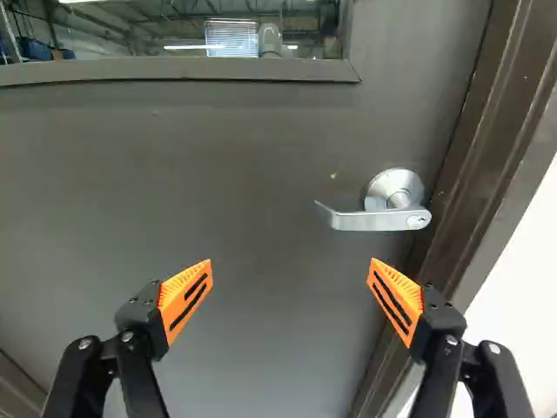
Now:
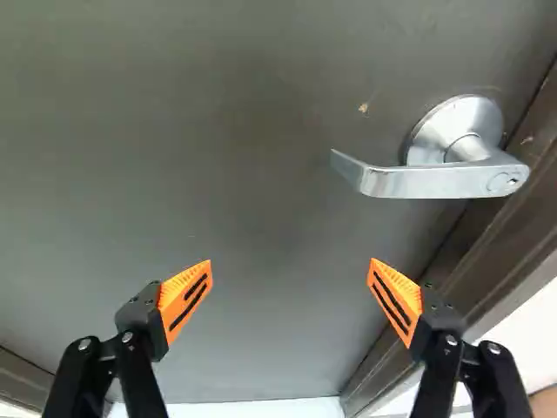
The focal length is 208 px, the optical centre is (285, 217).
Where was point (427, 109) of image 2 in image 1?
[373, 175]
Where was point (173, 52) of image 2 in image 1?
[222, 147]
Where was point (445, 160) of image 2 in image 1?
[387, 206]
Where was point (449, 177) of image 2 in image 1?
[382, 217]
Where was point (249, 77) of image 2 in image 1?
[264, 159]
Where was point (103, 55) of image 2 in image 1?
[180, 147]
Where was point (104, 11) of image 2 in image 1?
[186, 126]
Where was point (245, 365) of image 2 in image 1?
[246, 392]
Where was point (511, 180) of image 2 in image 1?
[422, 219]
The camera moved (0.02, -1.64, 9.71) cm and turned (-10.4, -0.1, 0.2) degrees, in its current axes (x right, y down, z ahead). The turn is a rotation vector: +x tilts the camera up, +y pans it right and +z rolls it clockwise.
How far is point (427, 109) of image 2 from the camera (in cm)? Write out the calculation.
In image 1: (373, 175)
Lens distortion: small
With the camera's turn undone = (373, 175) rotated by (10.4, 0.1, -0.2) degrees = (378, 133)
Disparity in x = 378 - 427 = -49 px
Pixels from centre = 378 - 285 = 93 px
Depth = (focal length * move right - pixels from centre * move ahead) / disparity = (208 * 0.02 - 93 * 9.71) / (-49) = (4.16 - 903.03) / (-49) = -898.87 / (-49) = 18.3 cm
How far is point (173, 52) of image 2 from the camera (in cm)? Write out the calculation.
In image 1: (222, 147)
Lens distortion: small
With the camera's turn undone = (222, 147) rotated by (10.4, 0.1, -0.2) degrees = (217, 102)
Disparity in y = 102 - 52 = 50 px
Pixels from centre = 102 - 217 = -115 px
Depth = (focal length * move down - pixels from centre * move ahead) / disparity = (208 * (-1.64) - (-115) * 9.71) / 50 = (-341.12 - (-1116.65)) / 50 = 775.53 / 50 = 15.5 cm
